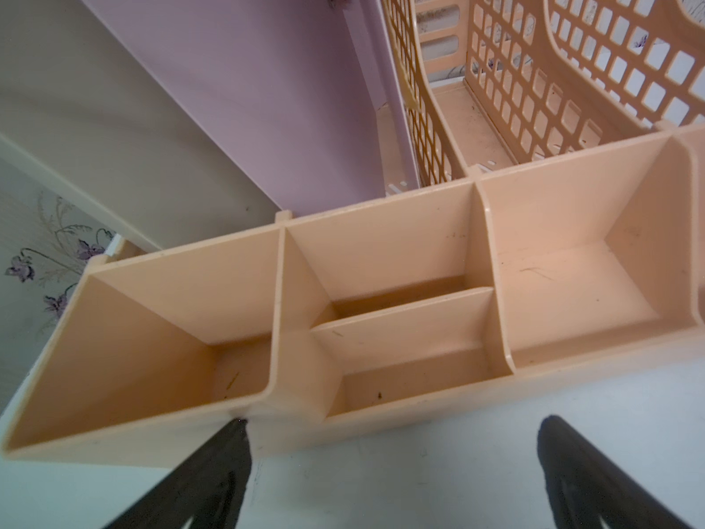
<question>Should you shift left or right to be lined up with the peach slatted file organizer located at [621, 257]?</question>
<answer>Right</answer>
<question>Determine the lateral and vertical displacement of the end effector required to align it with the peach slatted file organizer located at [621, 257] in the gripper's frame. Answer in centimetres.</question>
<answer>Right: 11.6 centimeters / up: 2.0 centimeters</answer>
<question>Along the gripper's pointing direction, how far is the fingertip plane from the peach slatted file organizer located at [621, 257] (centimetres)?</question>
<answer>7.6 centimeters</answer>
